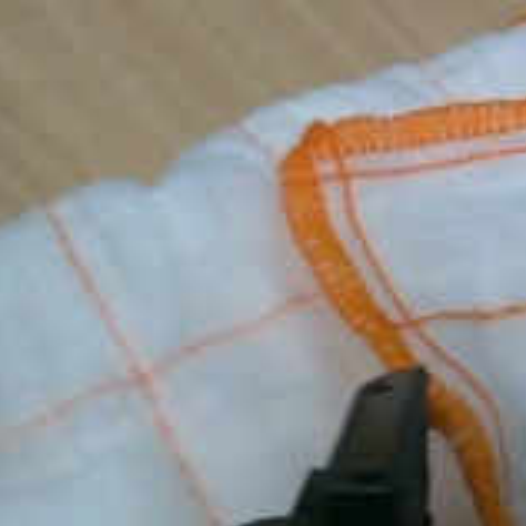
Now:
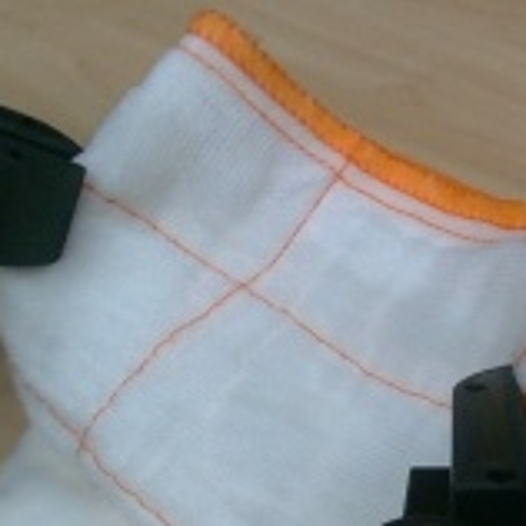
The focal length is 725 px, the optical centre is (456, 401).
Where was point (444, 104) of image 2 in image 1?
out of view
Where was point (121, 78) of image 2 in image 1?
out of view
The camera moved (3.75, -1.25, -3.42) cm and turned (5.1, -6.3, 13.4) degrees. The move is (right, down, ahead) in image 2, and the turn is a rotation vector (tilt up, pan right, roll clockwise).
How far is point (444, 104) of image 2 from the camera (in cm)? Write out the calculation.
In image 1: out of view, so can't triangulate
Depth by eye: about 26.0 cm
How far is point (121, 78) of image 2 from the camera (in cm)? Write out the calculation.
In image 1: out of view, so can't triangulate
Depth by eye: about 28.6 cm
